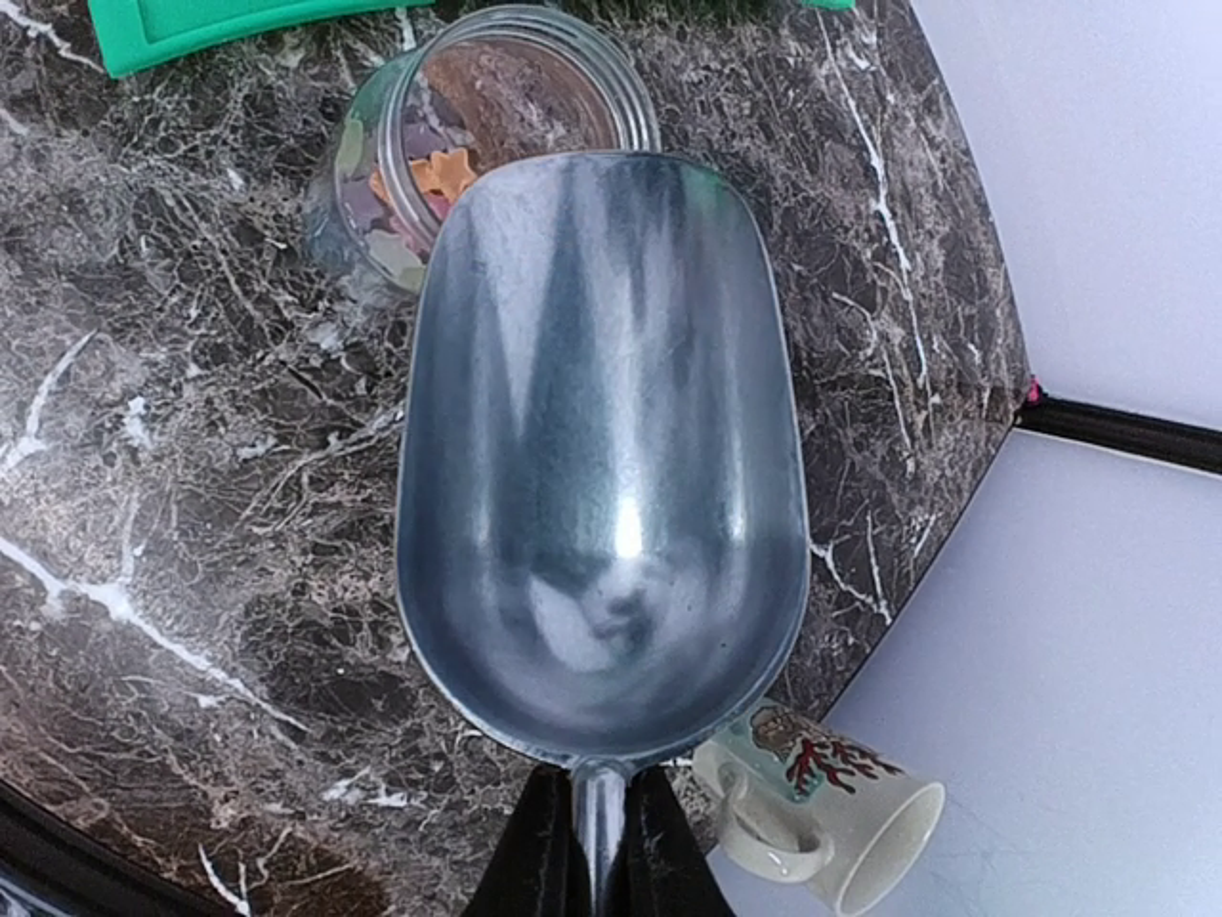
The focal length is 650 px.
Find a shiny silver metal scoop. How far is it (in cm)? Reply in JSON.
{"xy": [604, 554], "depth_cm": 9.6}
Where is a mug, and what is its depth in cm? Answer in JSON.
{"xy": [821, 812], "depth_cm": 29.0}
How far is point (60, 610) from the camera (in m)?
0.188
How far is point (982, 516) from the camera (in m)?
0.571
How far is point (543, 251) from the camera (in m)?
0.101
